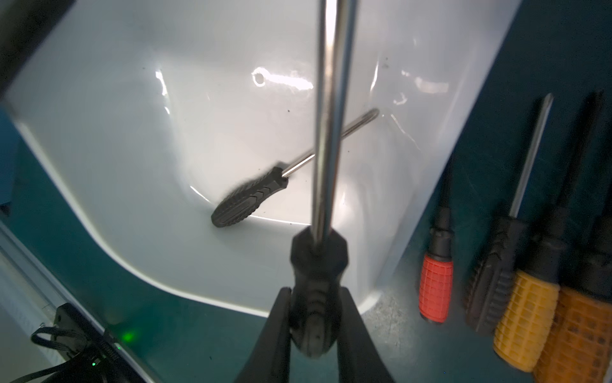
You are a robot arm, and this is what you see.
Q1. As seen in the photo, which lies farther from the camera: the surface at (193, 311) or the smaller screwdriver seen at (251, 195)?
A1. surface at (193, 311)

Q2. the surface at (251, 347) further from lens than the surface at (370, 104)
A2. Yes

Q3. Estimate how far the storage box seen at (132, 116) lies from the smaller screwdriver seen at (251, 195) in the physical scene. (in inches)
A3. 3.4

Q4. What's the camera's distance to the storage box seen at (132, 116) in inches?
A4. 5.2

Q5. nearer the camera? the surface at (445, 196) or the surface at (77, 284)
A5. surface at (445, 196)

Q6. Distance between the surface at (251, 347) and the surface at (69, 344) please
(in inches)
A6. 10.2

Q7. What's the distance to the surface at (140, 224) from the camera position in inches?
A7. 5.3

